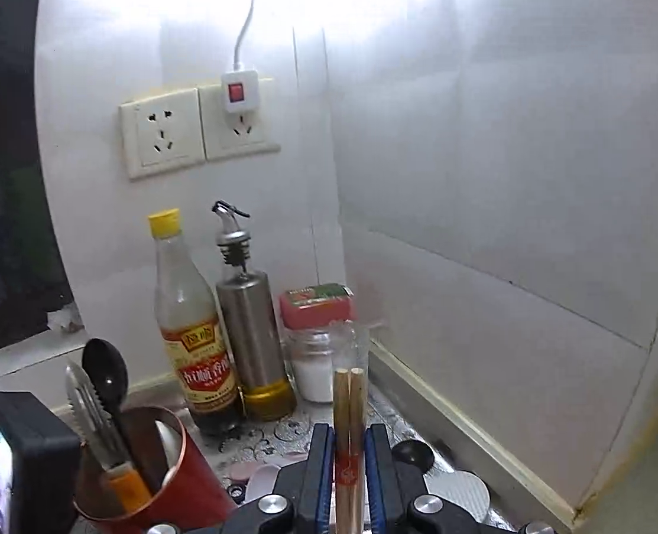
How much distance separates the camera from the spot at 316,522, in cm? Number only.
6.6
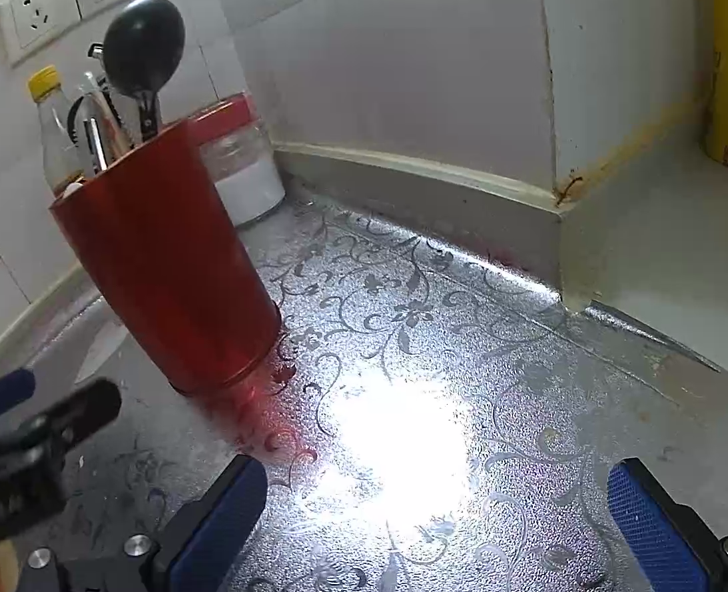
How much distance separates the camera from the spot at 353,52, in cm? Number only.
25.2
